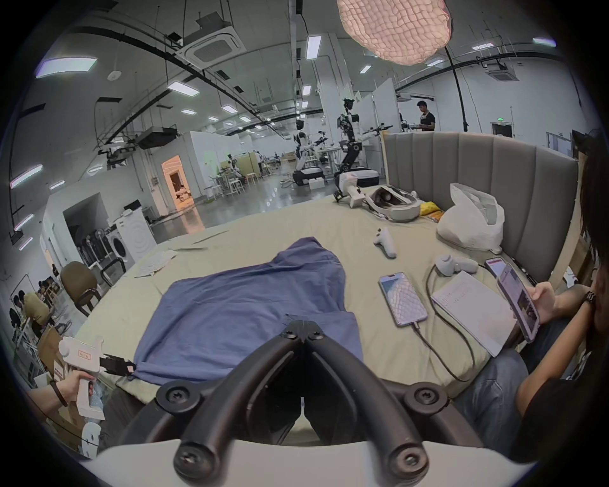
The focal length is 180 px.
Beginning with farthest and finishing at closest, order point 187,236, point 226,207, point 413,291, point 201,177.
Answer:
1. point 201,177
2. point 226,207
3. point 187,236
4. point 413,291

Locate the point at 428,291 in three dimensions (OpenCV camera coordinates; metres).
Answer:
(0.294, 0.113, 0.353)

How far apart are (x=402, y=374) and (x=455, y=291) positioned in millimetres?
239

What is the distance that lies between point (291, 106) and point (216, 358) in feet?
28.396

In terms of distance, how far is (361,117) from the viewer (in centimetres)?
327.3

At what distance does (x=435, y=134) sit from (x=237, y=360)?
101.2 centimetres

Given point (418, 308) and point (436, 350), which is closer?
point (436, 350)

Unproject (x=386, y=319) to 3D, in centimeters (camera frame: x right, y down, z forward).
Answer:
(17.1, 15.8, 33.0)

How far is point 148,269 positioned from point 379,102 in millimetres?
3718

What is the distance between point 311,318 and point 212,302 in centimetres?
30.6

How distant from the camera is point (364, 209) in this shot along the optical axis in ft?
2.783

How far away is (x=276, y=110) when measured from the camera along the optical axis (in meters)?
6.367

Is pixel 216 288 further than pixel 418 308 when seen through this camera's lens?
Yes

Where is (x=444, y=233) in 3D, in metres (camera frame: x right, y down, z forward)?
(0.471, -0.034, 0.486)

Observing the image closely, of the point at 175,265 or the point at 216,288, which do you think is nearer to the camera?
the point at 216,288

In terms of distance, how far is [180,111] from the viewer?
4721 millimetres

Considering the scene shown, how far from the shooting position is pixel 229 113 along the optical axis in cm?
584.3

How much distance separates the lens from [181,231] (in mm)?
3379

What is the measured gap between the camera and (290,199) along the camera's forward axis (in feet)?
10.703

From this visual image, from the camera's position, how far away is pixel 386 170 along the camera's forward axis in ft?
3.641

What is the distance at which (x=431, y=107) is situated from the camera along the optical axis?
599.5 cm

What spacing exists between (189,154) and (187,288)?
24.424 ft

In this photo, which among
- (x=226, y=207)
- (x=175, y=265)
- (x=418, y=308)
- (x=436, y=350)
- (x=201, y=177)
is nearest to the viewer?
(x=436, y=350)
